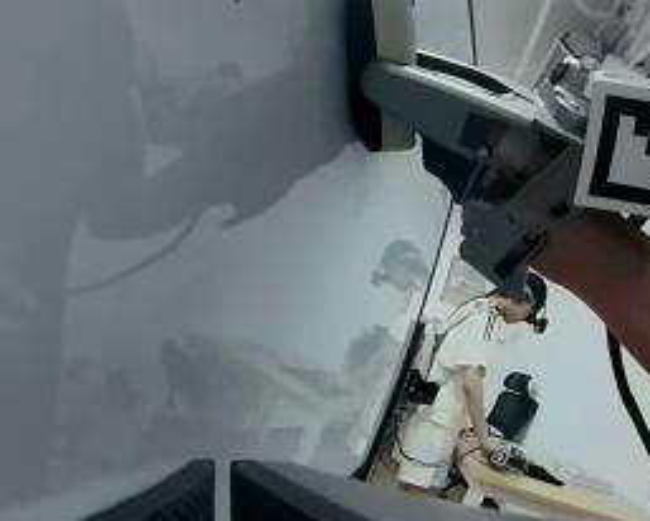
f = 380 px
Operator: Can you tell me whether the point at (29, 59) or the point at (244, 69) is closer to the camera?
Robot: The point at (29, 59).
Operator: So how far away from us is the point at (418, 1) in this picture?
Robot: 376 millimetres.
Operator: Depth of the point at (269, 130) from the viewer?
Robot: 187 millimetres.
